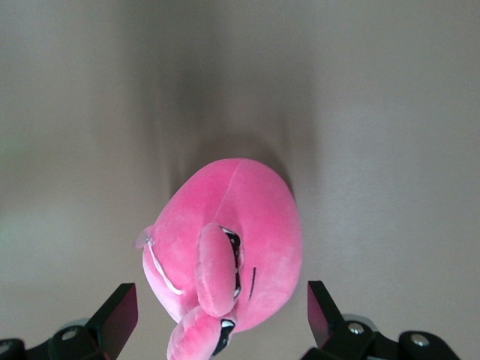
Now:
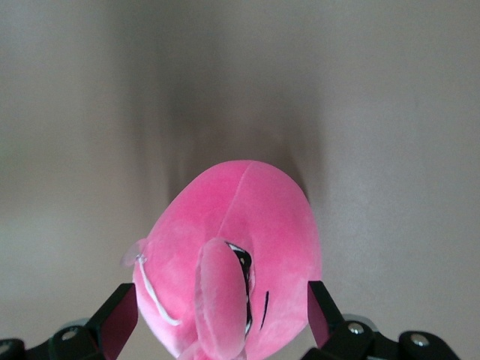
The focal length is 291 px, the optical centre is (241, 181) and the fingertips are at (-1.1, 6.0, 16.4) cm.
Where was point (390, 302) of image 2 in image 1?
[364, 280]
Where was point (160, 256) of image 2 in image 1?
[165, 239]
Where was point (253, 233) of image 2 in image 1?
[242, 220]
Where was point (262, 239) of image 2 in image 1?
[249, 225]
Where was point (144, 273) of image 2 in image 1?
[153, 253]
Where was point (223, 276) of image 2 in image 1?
[217, 251]
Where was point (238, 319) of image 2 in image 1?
[228, 283]
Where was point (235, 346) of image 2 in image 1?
[226, 303]
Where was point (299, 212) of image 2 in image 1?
[282, 203]
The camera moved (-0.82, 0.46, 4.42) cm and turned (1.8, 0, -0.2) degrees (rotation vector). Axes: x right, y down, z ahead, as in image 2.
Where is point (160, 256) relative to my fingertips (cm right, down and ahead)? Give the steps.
Same point in image 1: (165, 239)
Lens distortion: small
With the camera's turn undone = (165, 239) rotated by (-1.8, 0, 0.2) degrees = (164, 248)
Parallax in y = 248 - 256 = -8 px, too small to triangulate
Depth by eye ≈ 20.5 cm
Right of the camera = (x - centre x) * depth / focal length = (160 - 241) * 20.5 / 291 = -5.7 cm
Down from the camera = (y - centre y) * depth / focal length = (256 - 181) * 20.5 / 291 = 5.3 cm
From the fingertips = (right, down, depth) - fingertips = (-5.7, 5.3, 20.5) - (-1.1, 6.0, 16.4) = (-4.6, -0.7, 4.1) cm
Would the fingertips close on that exact spot? no
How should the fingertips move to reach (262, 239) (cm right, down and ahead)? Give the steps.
Same point in image 1: (249, 225)
Lens distortion: small
With the camera's turn undone = (249, 225) rotated by (-1.8, 0, 0.2) degrees = (249, 234)
Parallax in x = 249 - 262 = -13 px
Pixels from centre = 249 - 241 = 8 px
Depth = (focal length * move right - pixels from centre * move ahead) / parallax = (291 * (-0.82) - 8 * 4.42) / (-13) = (-238.62 - 35.36) / (-13) = -273.98 / (-13) = 21.1 cm
Right of the camera = (x - centre x) * depth / focal length = (262 - 241) * 21.1 / 291 = 1.5 cm
Down from the camera = (y - centre y) * depth / focal length = (239 - 181) * 21.1 / 291 = 4.2 cm
From the fingertips = (right, down, depth) - fingertips = (1.5, 4.2, 21.1) - (-1.1, 6.0, 16.4) = (2.6, -1.8, 4.7) cm
Would the fingertips close on that exact spot? no
